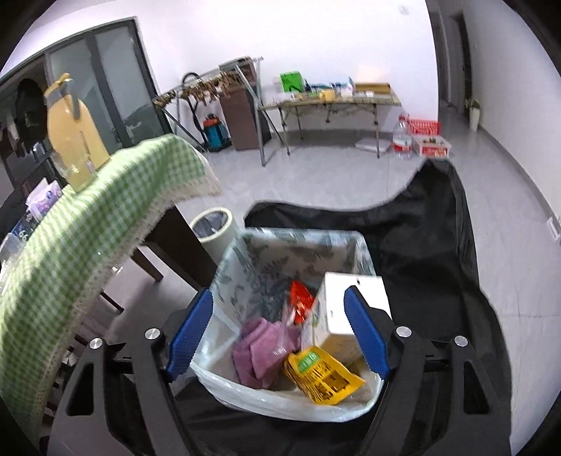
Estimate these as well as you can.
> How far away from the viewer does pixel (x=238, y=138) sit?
2152 millimeters.
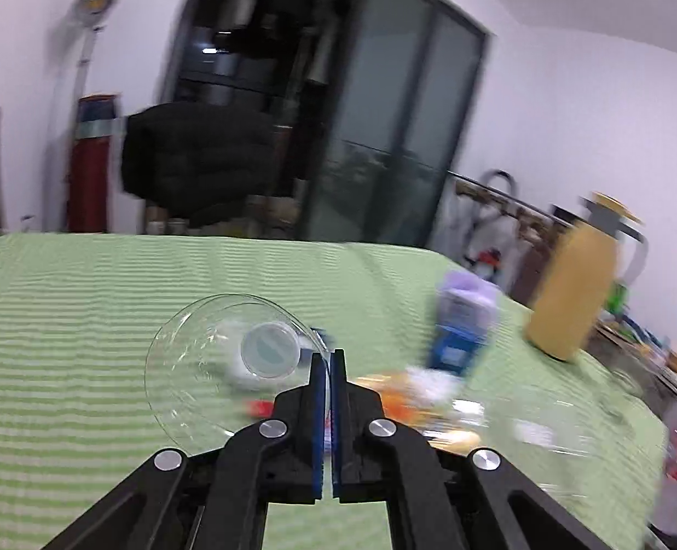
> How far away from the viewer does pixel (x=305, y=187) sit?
2235 millimeters.
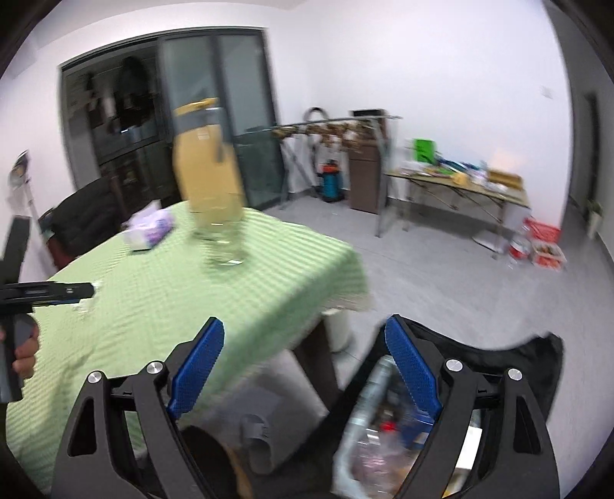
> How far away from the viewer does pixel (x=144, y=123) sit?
2539 millimeters.
